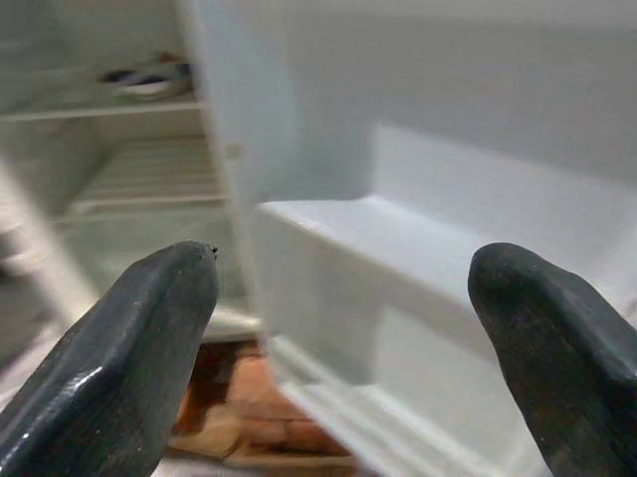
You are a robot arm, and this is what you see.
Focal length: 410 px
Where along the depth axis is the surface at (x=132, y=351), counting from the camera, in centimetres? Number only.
6.0

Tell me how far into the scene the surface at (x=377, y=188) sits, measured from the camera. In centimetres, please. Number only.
37.8

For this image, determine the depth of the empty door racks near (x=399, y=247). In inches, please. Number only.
13.1

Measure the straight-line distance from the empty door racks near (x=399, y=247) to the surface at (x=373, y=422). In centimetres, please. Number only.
30.2

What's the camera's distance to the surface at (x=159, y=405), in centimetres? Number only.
7.0

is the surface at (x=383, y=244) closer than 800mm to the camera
Yes

